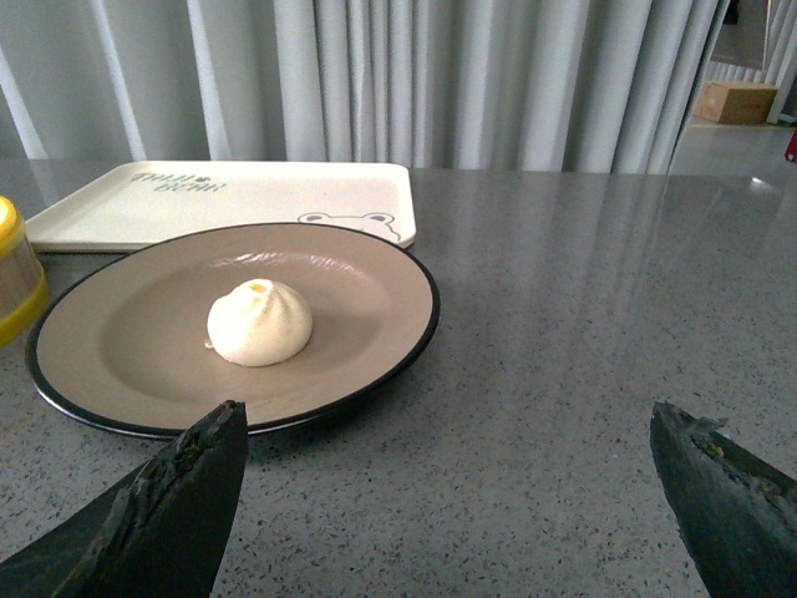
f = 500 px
From where this photo was taken, how far away is the tray?
=> 585 mm
Report the depth value at the bun.
=> 265 mm
need width of the bun
=> 58 mm
Checking: how far is the plate from my camera right now?
=> 287 mm
